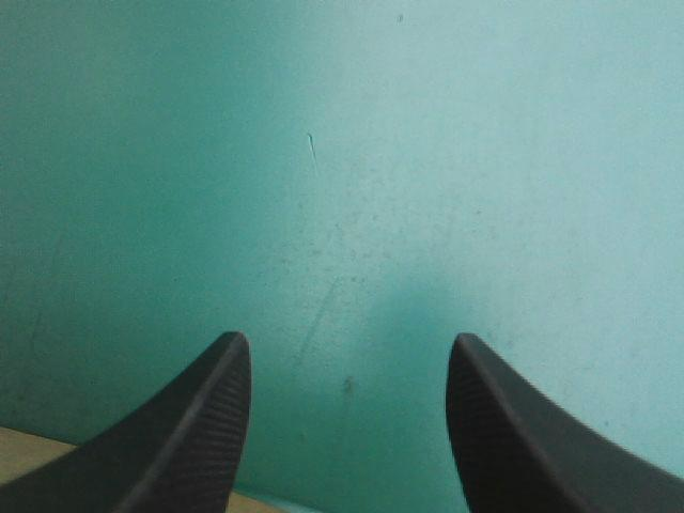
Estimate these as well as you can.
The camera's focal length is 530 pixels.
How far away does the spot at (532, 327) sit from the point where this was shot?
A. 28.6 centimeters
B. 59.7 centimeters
A
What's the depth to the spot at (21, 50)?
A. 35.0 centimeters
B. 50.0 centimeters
A
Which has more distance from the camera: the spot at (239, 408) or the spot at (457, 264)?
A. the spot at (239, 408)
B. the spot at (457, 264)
B
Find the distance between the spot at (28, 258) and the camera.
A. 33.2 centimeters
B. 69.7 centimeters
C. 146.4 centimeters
A
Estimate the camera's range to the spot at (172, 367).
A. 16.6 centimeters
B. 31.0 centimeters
B
